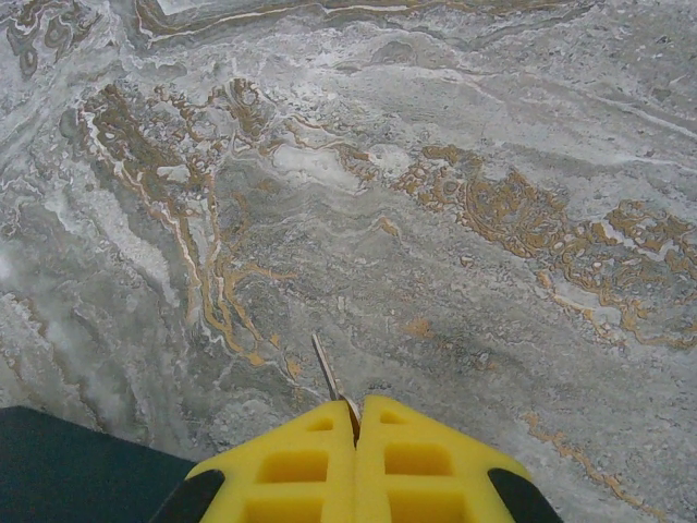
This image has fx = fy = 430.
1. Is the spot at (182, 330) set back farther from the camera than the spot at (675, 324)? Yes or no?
yes
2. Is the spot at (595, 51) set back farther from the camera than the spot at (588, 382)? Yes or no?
yes
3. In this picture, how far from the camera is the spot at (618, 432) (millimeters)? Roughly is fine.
The spot at (618, 432) sits about 132 mm away.
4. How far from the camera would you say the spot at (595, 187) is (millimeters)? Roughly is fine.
Looks like 148 mm.
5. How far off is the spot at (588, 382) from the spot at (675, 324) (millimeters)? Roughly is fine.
Roughly 33 mm.
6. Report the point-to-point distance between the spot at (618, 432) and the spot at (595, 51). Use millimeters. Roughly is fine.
I'd say 135 mm.
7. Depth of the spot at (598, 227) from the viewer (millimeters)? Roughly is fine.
Close to 145 mm.
